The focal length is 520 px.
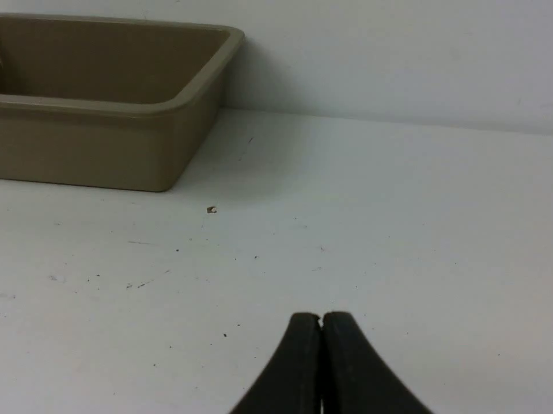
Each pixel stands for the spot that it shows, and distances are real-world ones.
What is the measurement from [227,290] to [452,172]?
0.253 meters

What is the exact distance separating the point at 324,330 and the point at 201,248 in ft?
0.985

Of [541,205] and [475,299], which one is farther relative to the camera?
[541,205]

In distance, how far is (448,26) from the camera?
516mm

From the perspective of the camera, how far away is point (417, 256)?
15.08 inches

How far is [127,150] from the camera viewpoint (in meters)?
0.422

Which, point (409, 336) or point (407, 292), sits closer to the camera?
point (409, 336)

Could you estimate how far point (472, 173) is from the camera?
482 mm

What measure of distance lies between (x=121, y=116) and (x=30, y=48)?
0.275 meters

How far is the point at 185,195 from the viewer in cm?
45.8

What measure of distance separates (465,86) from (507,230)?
0.202 metres

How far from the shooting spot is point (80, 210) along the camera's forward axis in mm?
440

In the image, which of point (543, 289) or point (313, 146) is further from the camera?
point (313, 146)

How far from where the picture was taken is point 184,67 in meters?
0.570

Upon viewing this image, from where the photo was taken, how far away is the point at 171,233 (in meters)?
0.412

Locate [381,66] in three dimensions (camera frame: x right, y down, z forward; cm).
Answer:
(11.2, -14.9, 55.3)

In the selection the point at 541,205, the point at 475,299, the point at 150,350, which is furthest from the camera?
the point at 541,205

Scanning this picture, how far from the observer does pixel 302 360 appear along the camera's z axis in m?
0.091

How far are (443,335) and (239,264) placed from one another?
149mm

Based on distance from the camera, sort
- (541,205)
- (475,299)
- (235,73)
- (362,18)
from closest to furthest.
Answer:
1. (475,299)
2. (541,205)
3. (362,18)
4. (235,73)

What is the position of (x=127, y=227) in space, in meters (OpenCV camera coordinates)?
(-0.117, 0.017, 0.419)

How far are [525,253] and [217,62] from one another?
11.77 inches

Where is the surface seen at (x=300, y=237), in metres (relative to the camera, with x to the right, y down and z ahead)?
(0.019, 0.024, 0.405)
